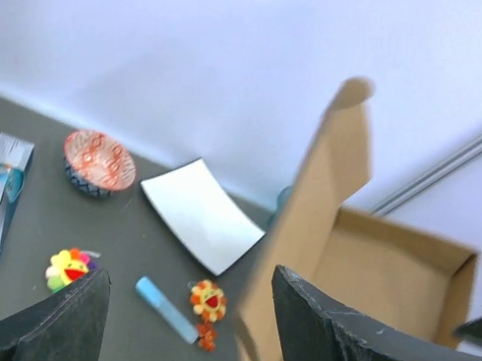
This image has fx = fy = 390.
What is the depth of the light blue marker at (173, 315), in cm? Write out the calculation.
Physical size ≈ 12.0 cm
Endpoints: (138, 281), (197, 339)
Apparent size = √((197 − 138)² + (339 − 281)²) = 83 px
Distance = focal length × physical size / apparent size = 390 × 12.0 / 83 = 56.4 cm
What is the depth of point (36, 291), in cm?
46.7
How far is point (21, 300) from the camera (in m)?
0.450
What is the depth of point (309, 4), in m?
0.582
